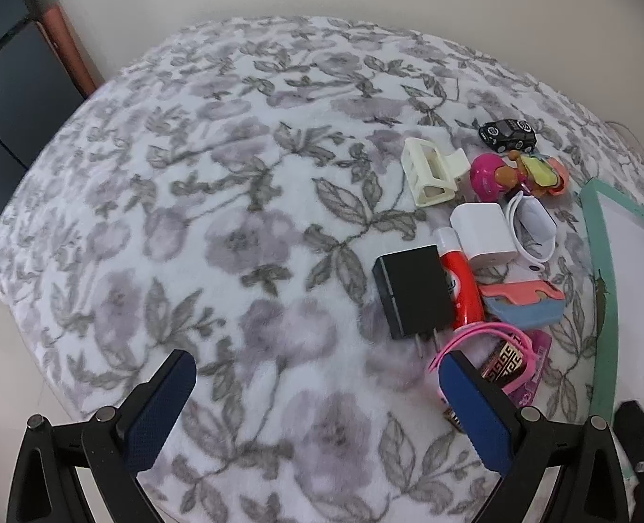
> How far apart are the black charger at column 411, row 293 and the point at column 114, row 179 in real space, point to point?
33.0 centimetres
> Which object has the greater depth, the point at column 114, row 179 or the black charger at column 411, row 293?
the point at column 114, row 179
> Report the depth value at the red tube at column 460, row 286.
16.8 centimetres
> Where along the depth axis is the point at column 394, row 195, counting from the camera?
22.4 centimetres
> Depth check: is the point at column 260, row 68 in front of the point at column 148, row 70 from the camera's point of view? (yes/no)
yes
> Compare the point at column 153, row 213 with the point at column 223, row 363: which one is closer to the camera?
the point at column 223, row 363
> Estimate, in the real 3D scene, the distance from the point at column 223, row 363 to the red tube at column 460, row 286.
16.4 centimetres
